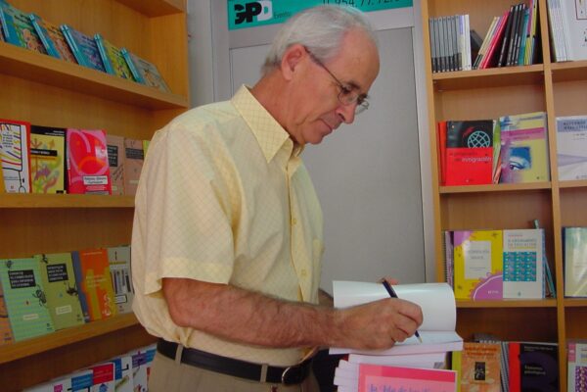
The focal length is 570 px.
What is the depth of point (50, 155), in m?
2.076
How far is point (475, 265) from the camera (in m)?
2.516
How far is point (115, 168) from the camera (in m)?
2.465
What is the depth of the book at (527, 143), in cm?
252.3
